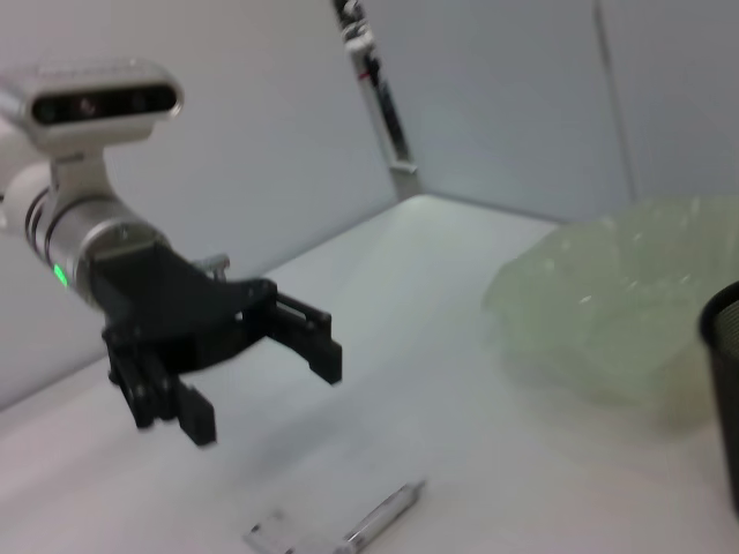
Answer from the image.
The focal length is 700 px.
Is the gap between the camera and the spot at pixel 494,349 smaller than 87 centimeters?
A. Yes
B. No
A
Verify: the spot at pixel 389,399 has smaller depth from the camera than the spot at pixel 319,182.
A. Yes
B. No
A
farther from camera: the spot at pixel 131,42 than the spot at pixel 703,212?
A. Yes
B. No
A
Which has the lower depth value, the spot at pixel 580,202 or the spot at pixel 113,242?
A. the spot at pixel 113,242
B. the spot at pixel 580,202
A
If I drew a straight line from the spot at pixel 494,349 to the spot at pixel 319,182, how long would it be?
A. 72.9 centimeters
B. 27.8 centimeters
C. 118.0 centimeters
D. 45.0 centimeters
D
